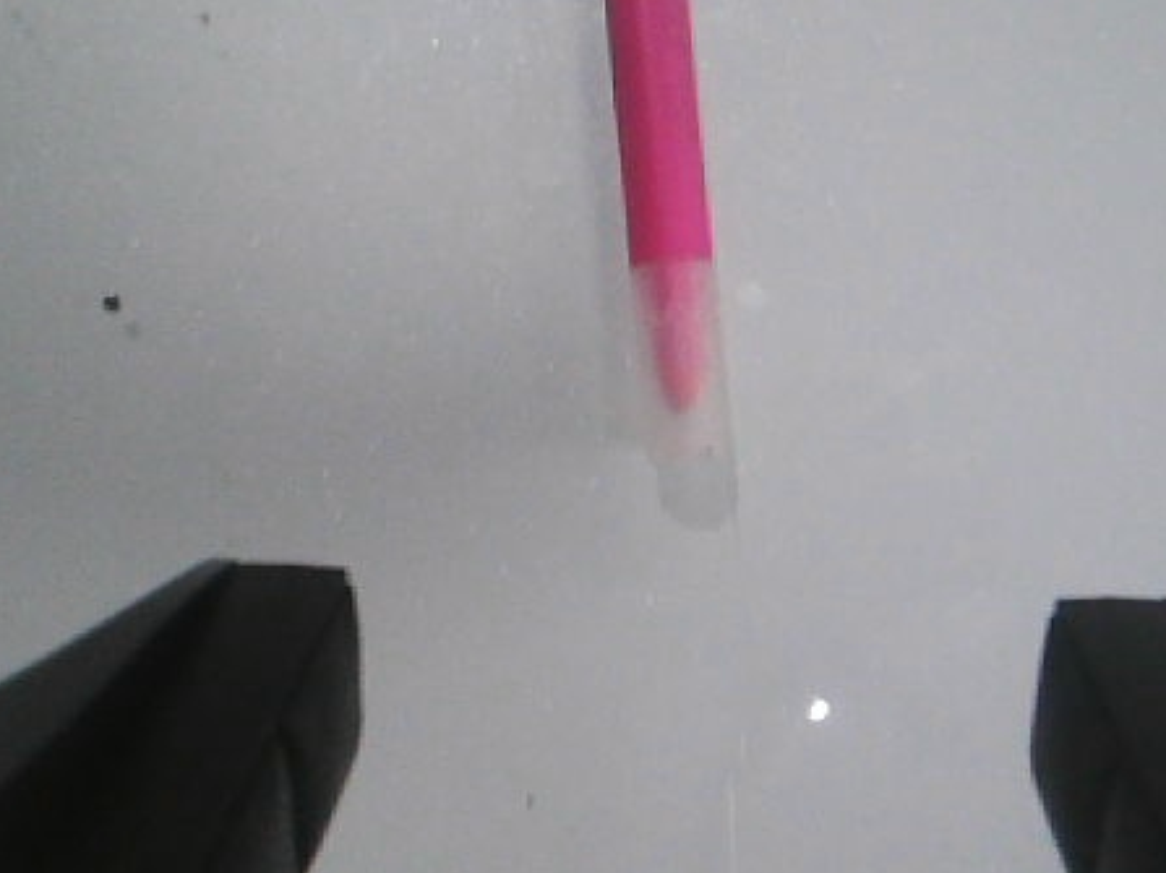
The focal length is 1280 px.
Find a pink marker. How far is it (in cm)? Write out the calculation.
Location: (671, 241)
Endpoints: (615, 114), (696, 106)
Apparent size = sqrt((696 - 615)^2 + (114 - 106)^2) = 81 px
Physical size: about 1.5 cm
Depth = focal length * physical size / apparent size = 1280 * 1.5 / 81 = 23.7 cm
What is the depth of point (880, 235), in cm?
24.6
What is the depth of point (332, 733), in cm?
10.3
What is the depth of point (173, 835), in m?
0.08
